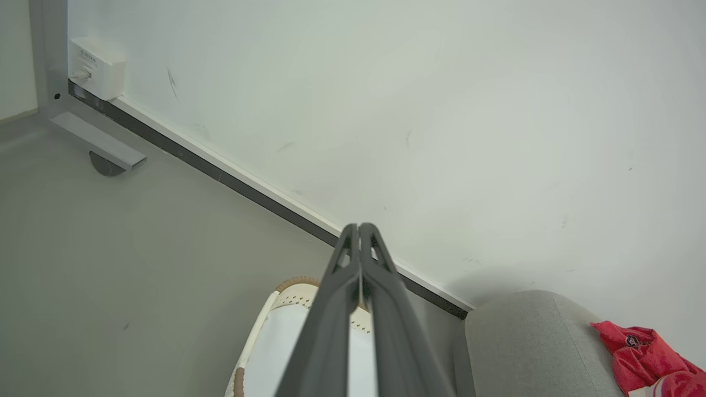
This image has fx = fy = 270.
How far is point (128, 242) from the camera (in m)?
0.473
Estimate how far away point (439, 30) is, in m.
0.438
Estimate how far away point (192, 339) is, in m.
0.434
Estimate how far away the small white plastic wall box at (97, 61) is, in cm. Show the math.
True size: about 10.9 cm
Opposite edges: (94, 94), (99, 40)
Size in the image = sqrt((99 - 94)^2 + (94 - 40)^2) = 54 px
Distance from the camera = focal length * true size / size in the image = 270 * 10.9 / 54 = 54.5 cm
